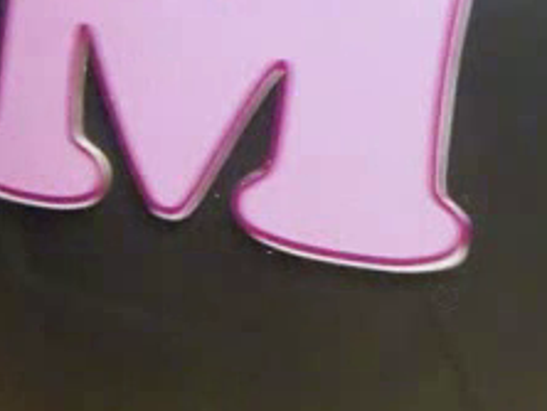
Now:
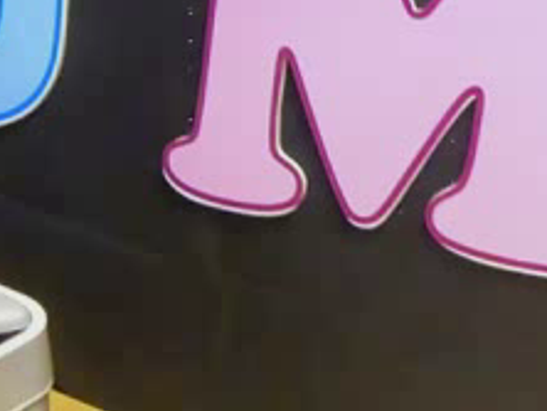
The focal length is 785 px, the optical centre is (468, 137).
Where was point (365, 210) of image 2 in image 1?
[170, 199]
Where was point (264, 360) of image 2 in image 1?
[78, 372]
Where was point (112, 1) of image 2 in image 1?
out of view
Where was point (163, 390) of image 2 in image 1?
out of view
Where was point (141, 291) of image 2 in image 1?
out of view
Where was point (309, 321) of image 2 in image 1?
[119, 326]
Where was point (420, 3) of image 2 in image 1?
out of view
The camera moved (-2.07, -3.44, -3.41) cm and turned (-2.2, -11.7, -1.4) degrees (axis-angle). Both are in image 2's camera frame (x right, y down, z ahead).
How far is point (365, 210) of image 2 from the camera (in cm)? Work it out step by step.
Same point in image 1: (170, 199)
Lens distortion: too large to triangulate
Depth ≈ 54.4 cm
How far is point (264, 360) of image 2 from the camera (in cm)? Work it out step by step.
Same point in image 1: (78, 372)
Lens distortion: too large to triangulate
Depth ≈ 61.5 cm
